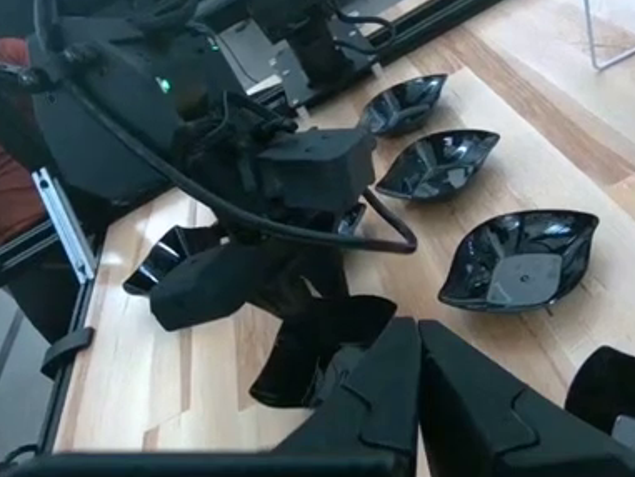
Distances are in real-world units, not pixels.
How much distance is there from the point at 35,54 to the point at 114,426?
309 mm

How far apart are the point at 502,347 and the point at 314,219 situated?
140 mm

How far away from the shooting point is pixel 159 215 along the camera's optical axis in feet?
2.24

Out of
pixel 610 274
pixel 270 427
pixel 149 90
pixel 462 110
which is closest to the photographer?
pixel 149 90

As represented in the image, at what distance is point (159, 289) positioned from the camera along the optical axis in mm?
316

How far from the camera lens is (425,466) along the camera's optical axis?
0.924 ft

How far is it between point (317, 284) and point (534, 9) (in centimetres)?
42.3

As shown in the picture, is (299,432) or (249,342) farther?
(249,342)

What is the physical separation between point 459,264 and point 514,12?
1.286 ft

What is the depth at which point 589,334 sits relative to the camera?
0.974 ft

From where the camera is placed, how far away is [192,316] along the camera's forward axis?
302 millimetres

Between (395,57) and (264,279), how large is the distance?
1.447 ft

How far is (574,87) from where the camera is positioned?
0.46 m

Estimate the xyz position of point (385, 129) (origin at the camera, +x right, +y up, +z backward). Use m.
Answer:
(0.068, 0.107, -0.534)

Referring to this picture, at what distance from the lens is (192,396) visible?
430mm

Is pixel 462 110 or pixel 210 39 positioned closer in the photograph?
pixel 210 39

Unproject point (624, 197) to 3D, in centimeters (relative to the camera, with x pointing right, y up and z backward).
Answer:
(20.6, 2.8, -35.0)

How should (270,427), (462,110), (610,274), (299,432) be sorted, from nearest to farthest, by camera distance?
(299,432)
(610,274)
(270,427)
(462,110)

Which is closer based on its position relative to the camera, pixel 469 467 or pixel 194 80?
pixel 469 467

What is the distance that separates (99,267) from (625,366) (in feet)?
1.91

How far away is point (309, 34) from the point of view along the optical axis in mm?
653

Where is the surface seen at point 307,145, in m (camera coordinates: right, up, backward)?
(-0.005, 0.054, -0.326)

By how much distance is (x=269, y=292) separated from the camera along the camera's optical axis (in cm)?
33.7
